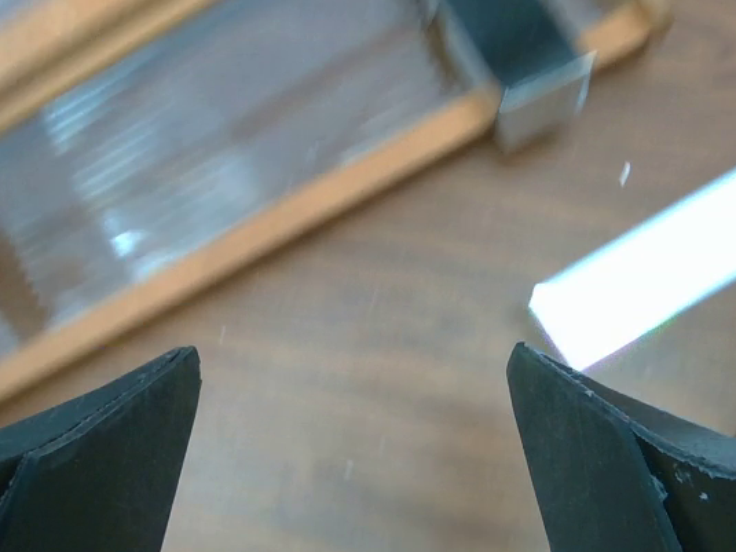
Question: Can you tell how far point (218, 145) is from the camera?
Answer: approximately 13.3 in

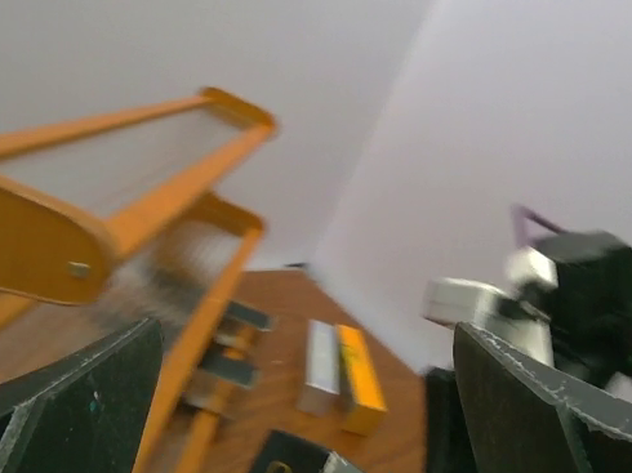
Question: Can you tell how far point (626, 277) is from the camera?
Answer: approximately 12.4 in

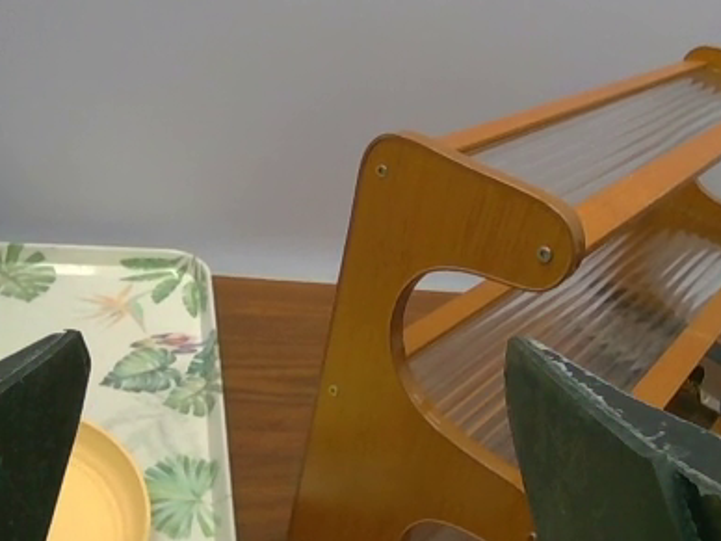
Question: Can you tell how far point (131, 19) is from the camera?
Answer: approximately 25.2 in

